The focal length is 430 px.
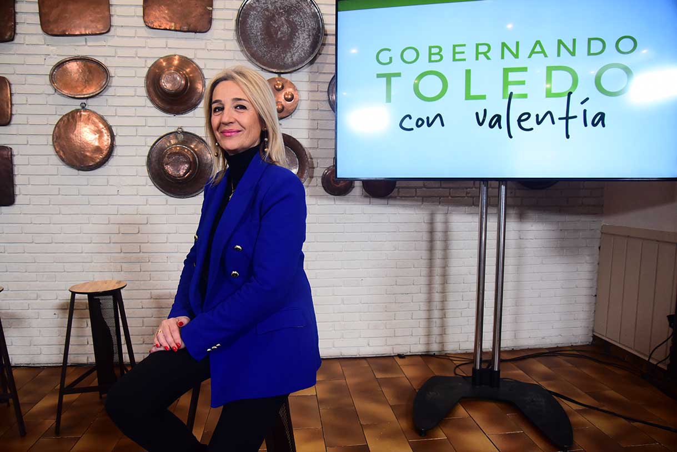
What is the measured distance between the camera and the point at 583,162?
6.30ft

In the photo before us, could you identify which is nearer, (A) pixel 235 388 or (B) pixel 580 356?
(A) pixel 235 388

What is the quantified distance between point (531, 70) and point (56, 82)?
97.8 inches

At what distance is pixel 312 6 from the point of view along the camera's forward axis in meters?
2.50

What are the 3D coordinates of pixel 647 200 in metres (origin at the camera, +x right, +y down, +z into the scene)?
(1.80, -0.15, 2.54)

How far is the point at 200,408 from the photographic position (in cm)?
212

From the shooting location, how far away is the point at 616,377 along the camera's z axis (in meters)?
2.46

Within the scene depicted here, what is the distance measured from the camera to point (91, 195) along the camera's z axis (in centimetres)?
254

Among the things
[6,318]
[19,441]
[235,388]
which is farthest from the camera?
[6,318]

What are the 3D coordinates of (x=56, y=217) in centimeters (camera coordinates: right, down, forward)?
(-165, -5, 254)

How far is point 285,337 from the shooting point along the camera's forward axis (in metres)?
1.20

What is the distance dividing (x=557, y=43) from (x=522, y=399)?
163cm

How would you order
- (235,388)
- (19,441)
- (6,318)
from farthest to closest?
(6,318)
(19,441)
(235,388)

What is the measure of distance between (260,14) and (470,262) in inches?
77.5

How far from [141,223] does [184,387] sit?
1.60m

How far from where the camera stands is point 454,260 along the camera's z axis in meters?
2.79

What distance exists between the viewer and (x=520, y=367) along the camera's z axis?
8.55 feet

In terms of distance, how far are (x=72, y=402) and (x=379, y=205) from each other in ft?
6.46

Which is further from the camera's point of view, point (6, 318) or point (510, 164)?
point (6, 318)

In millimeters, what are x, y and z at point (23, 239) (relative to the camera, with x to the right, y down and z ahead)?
(-1840, 79, 2537)

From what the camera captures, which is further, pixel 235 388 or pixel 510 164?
pixel 510 164

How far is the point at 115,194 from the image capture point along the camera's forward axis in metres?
2.55

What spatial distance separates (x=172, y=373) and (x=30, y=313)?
76.5 inches
